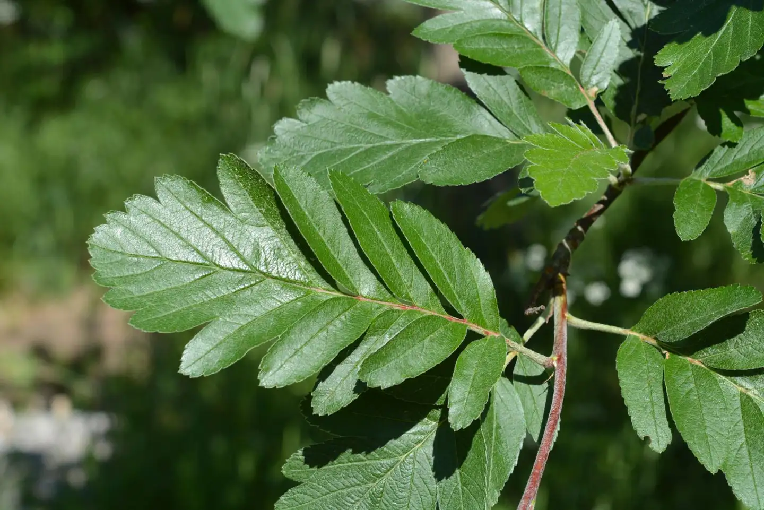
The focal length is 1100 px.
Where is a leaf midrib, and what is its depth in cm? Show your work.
Pixel: (309, 287)
Edge pixels: (95, 244), (498, 333)
Apparent size = sqrt((498 - 95)^2 + (333 - 244)^2) = 413 px
True size ≈ 8.1 cm
Distance = focal length * true size / apparent size = 1100 * 8.1 / 413 = 21.6 cm
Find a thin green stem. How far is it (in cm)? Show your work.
Pixel: (608, 329)
Edge pixels: (567, 319), (657, 341)
Apparent size = sqrt((657 - 567)^2 + (341 - 319)^2) = 93 px
True size ≈ 1.9 cm
Distance = focal length * true size / apparent size = 1100 * 1.9 / 93 = 22.5 cm
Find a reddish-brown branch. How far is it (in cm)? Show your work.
Pixel: (589, 219)
Edge pixels: (525, 312), (685, 109)
Apparent size = sqrt((685 - 525)^2 + (312 - 109)^2) = 258 px
True size ≈ 5.8 cm
Distance = focal length * true size / apparent size = 1100 * 5.8 / 258 = 24.7 cm
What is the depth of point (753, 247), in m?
0.216
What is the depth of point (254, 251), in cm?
21.6
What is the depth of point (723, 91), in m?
0.237
